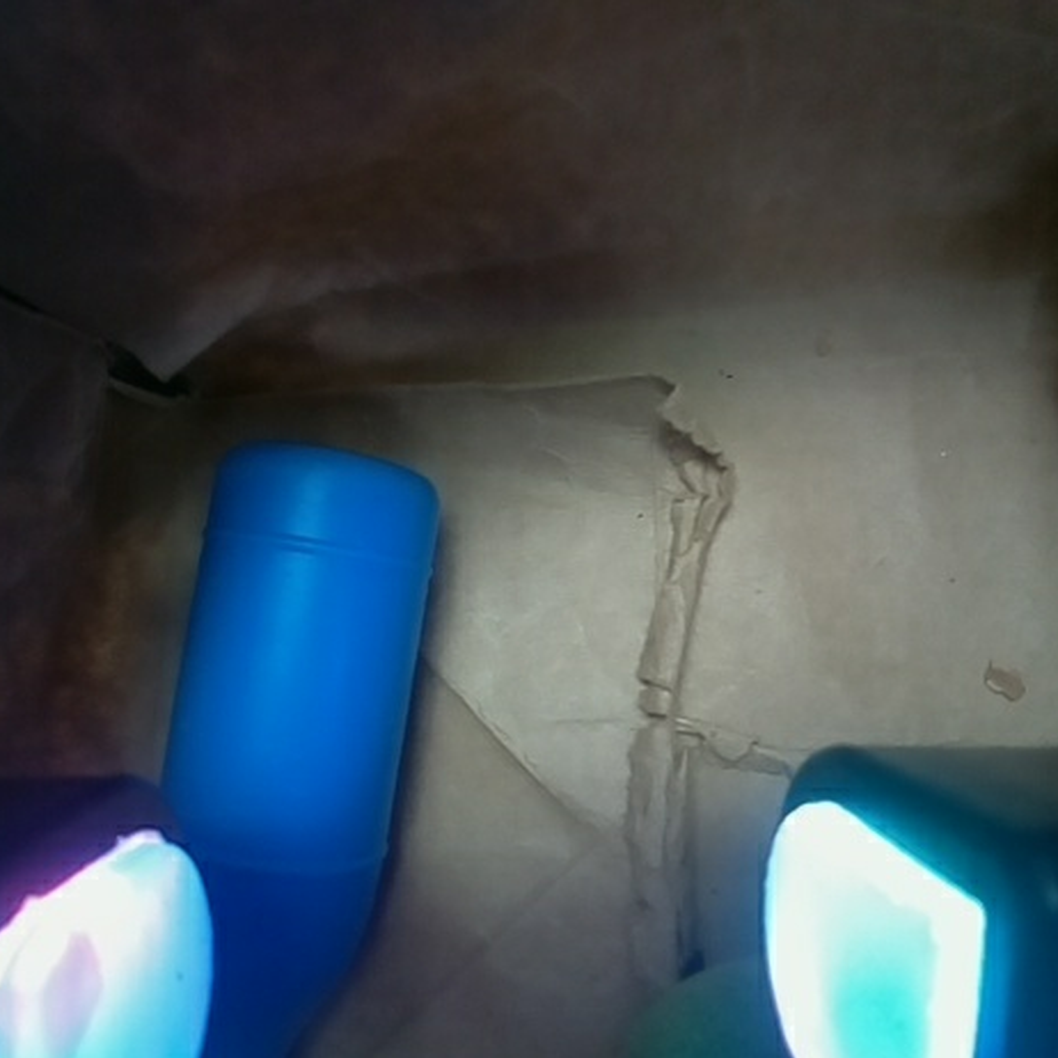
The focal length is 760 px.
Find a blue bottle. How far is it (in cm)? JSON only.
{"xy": [324, 537], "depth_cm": 10.2}
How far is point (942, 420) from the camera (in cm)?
11.3
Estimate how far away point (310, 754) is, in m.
0.100
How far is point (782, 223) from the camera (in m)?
0.115
